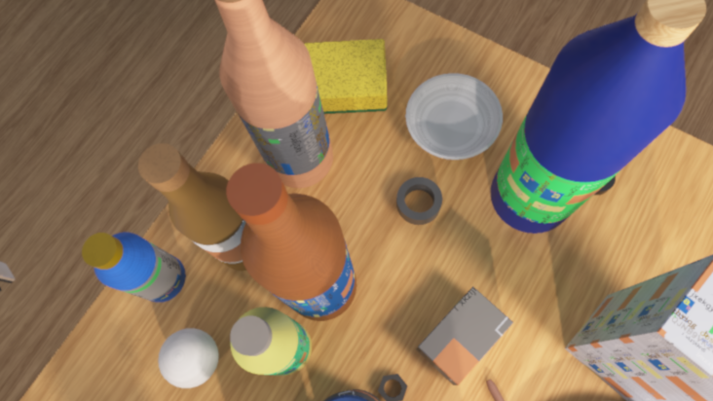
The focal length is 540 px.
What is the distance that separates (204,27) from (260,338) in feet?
4.564

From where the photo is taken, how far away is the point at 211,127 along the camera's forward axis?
4.891 feet

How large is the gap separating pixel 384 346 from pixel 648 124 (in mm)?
322

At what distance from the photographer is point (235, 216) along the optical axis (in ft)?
1.493

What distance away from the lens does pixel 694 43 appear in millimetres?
1489

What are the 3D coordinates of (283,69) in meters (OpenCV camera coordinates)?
(-0.056, -0.100, 0.413)

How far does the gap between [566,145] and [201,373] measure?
1.243ft

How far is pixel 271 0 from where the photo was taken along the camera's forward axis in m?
1.615

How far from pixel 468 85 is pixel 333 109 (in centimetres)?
15.6

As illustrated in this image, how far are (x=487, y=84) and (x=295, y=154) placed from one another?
10.16 inches

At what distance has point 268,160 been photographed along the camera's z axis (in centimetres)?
54.6

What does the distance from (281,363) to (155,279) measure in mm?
160

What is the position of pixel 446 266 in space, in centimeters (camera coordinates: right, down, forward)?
(9.5, 7.0, 56.9)

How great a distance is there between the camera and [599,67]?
0.337 meters

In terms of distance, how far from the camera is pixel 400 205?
1.881ft

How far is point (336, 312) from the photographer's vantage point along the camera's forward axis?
53.4cm

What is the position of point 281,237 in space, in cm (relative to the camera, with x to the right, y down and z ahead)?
(-4.5, 2.3, 32.7)

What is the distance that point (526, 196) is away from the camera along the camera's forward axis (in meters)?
0.495
